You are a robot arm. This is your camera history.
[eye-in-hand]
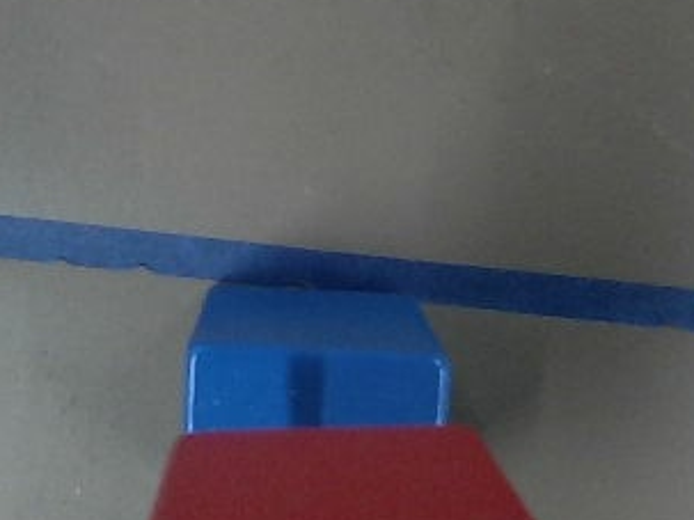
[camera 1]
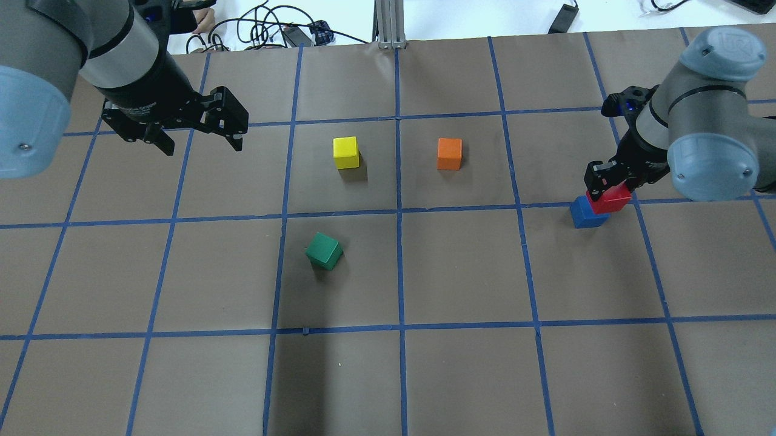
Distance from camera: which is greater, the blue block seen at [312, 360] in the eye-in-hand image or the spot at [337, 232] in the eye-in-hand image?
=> the spot at [337, 232] in the eye-in-hand image
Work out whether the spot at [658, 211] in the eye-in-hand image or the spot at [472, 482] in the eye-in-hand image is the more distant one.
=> the spot at [658, 211] in the eye-in-hand image
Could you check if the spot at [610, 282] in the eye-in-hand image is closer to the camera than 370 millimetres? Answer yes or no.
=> yes
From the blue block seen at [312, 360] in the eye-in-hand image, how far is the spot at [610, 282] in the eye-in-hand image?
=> 85 millimetres
